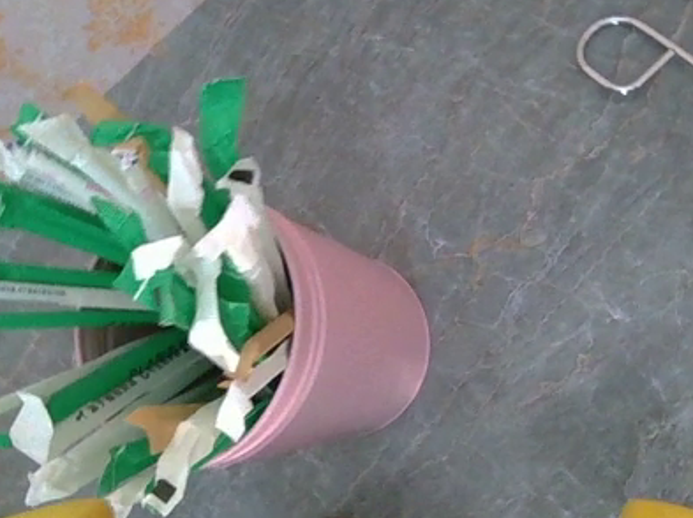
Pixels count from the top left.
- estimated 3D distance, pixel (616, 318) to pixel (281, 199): 210 mm
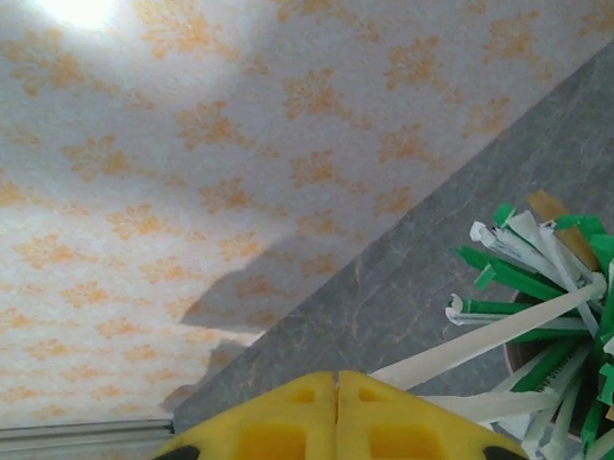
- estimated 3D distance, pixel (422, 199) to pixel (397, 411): 510 mm
